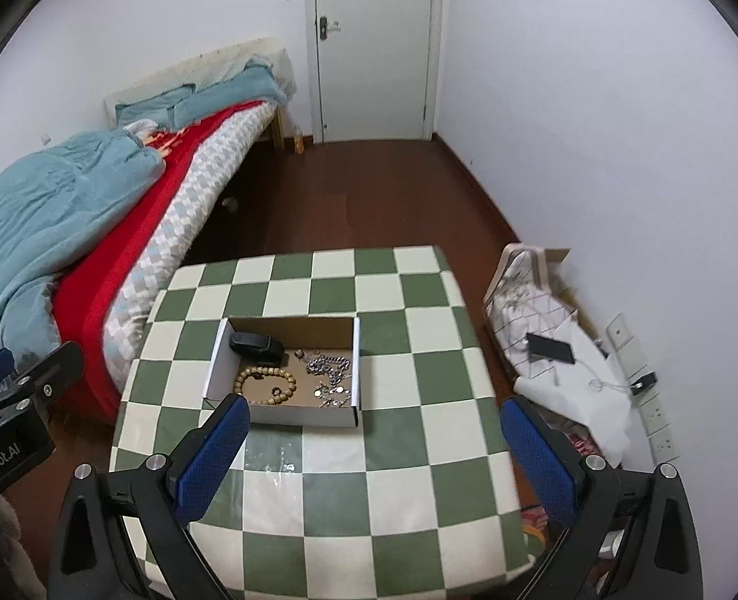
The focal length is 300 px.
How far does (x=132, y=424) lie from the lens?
326 mm

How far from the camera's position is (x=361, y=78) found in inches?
69.16

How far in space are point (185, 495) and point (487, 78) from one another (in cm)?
174.7

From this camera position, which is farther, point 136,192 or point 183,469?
point 136,192

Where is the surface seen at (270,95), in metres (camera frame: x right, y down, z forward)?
(-0.616, -1.279, 1.503)

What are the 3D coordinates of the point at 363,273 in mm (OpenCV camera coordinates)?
(-9, -46, 526)

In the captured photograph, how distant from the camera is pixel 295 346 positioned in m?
0.42

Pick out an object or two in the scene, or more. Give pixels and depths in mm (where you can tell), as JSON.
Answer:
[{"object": "black band", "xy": [256, 346]}, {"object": "wooden bead bracelet", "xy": [265, 384]}, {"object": "green-and-white checked table", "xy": [401, 473], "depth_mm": 312}, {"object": "shallow cardboard box", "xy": [218, 365], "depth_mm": 338}]

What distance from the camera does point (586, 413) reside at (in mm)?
504

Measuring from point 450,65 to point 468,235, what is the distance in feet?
4.24

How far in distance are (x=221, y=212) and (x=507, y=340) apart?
1.52 m

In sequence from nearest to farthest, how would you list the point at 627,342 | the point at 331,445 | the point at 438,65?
the point at 331,445 < the point at 627,342 < the point at 438,65

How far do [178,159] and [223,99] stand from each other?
36.50 inches

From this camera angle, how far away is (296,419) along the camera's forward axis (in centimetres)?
32.9

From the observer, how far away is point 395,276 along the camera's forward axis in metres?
0.52

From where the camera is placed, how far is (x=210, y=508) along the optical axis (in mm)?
267

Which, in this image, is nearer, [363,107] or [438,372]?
[438,372]

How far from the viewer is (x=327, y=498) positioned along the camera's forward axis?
11.44 inches
